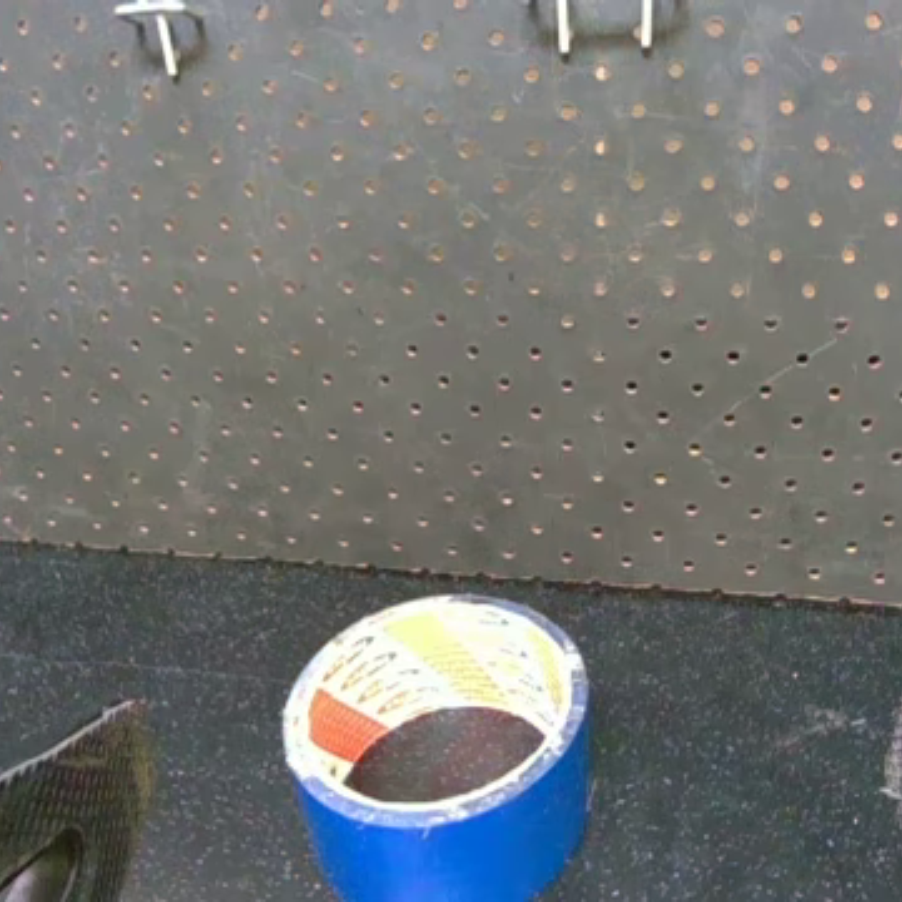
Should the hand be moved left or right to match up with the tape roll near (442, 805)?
Left.

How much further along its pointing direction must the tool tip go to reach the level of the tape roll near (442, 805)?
7.1 centimeters.

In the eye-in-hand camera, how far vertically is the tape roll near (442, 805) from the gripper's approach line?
Down by 10.7 centimeters.

